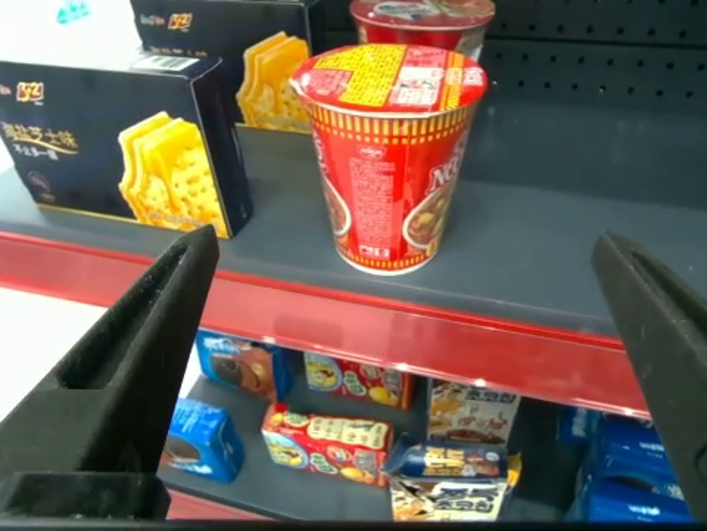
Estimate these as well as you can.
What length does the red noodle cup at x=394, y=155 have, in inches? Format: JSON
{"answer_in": 4.6}
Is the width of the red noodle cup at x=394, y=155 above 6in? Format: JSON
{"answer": false}
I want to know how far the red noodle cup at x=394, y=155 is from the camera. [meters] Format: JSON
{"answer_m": 0.222}
